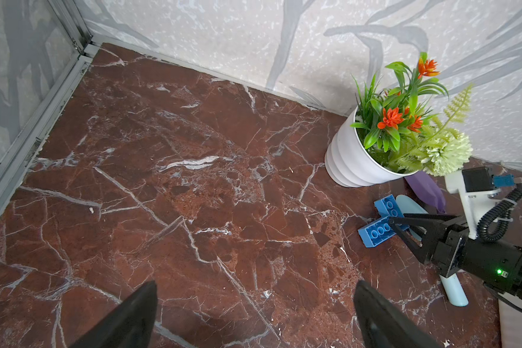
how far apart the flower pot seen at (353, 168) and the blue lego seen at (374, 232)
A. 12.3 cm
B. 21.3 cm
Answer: A.
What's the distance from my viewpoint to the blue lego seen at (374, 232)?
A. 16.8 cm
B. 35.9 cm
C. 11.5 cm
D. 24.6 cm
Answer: B.
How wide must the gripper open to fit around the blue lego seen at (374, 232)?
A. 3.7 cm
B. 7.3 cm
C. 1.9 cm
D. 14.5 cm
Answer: A.
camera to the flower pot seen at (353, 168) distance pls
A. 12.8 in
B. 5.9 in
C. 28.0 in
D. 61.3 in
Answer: A.
